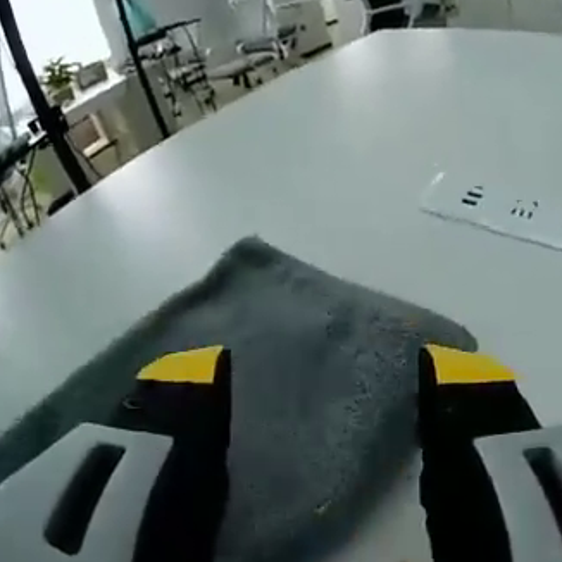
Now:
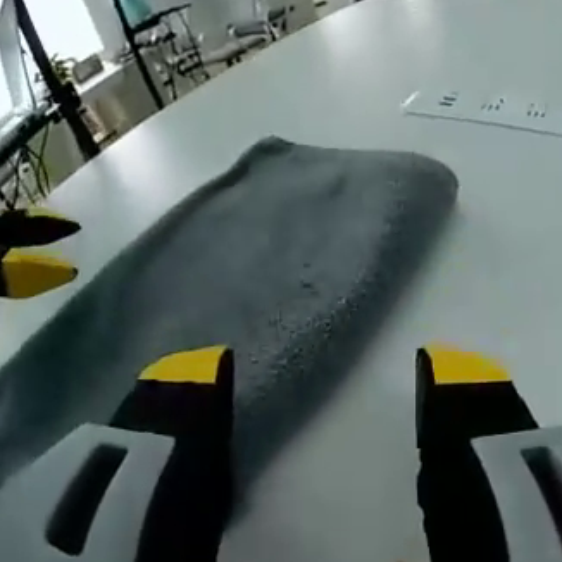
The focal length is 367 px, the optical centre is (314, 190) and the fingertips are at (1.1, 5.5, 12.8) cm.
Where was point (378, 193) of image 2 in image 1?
[381, 352]
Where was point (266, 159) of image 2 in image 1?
[248, 271]
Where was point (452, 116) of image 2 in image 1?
[477, 222]
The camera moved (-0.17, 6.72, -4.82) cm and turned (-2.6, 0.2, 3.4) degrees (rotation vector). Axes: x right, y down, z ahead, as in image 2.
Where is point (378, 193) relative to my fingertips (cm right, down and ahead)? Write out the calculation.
Same point in image 1: (381, 352)
Lens distortion: too large to triangulate
Depth ≈ 20.9 cm
Right of the camera = (x - centre x) * depth / focal length = (378 - 314) * 20.9 / 367 = 3.6 cm
Down from the camera = (y - centre y) * depth / focal length = (193 - 190) * 20.9 / 367 = 0.2 cm
From the fingertips = (right, down, depth) - fingertips = (3.6, 0.2, 20.9) - (1.1, 5.5, 12.8) = (2.5, -5.3, 8.1) cm
If I closed now, would that point be between the fingertips? no
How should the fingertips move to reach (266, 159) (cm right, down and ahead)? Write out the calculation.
Same point in image 1: (248, 271)
Lens distortion: small
Corrected for the turn = (248, 271) rotated by (2.6, -0.2, -3.4) degrees = (252, 258)
Disparity in y = 258 - 159 = 99 px
Pixels from centre = 258 - 190 = 68 px
Depth = (focal length * move down - pixels from centre * move ahead) / disparity = (367 * 6.72 - 68 * (-4.82)) / 99 = (2466.24 - (-327.76)) / 99 = 2794 / 99 = 28.2 cm
Right of the camera = (x - centre x) * depth / focal length = (266 - 314) * 28.2 / 367 = -3.7 cm
Down from the camera = (y - centre y) * depth / focal length = (159 - 190) * 28.2 / 367 = -2.4 cm
From the fingertips = (right, down, depth) - fingertips = (-3.7, -2.4, 28.2) - (1.1, 5.5, 12.8) = (-4.8, -7.9, 15.4) cm
If I closed now, would that point be between the fingertips? no
